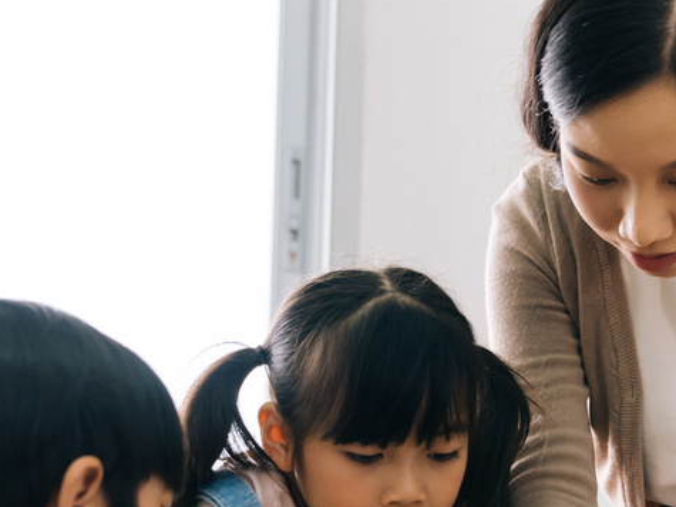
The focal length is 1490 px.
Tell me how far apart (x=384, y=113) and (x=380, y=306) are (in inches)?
74.9

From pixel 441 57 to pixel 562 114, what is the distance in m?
1.99

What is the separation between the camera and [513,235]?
1.46m

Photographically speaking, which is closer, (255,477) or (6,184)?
(255,477)

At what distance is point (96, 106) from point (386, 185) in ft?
2.06

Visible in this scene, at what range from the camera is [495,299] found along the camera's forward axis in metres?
1.46

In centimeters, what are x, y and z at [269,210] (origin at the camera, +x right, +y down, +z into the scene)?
(-15, -9, 324)

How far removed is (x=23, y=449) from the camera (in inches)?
35.5

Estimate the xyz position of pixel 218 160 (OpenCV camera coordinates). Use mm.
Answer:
(-255, -198, 3228)

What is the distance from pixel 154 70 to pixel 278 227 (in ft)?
1.38

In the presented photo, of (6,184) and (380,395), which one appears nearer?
(380,395)

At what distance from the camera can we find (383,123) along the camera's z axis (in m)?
3.19

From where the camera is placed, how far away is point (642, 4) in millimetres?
1230

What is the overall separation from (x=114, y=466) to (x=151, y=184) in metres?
2.26

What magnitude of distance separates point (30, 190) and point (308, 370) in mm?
1871

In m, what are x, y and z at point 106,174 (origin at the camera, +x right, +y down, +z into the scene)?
(-0.48, -0.16, 3.14)

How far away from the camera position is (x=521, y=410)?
54.0 inches

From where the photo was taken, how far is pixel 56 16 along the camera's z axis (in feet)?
10.3

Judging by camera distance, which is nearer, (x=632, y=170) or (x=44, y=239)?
(x=632, y=170)

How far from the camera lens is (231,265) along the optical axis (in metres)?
3.21

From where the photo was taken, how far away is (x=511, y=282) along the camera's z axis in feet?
4.76
